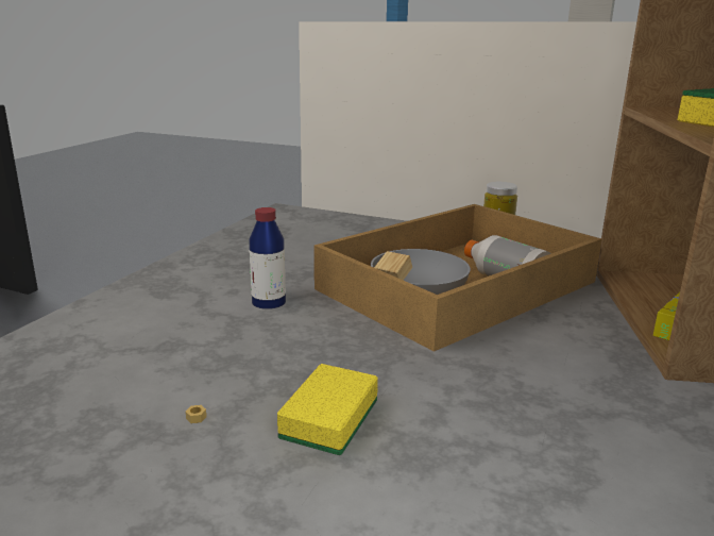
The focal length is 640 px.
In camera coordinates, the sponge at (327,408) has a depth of 66 centimeters.
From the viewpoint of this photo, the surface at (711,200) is 71 centimeters away.
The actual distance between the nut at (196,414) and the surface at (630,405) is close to 48 centimeters.
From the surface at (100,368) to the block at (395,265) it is 44 centimeters.
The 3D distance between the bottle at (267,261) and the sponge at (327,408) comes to 32 centimeters.
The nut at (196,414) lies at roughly 68 centimeters from the camera.
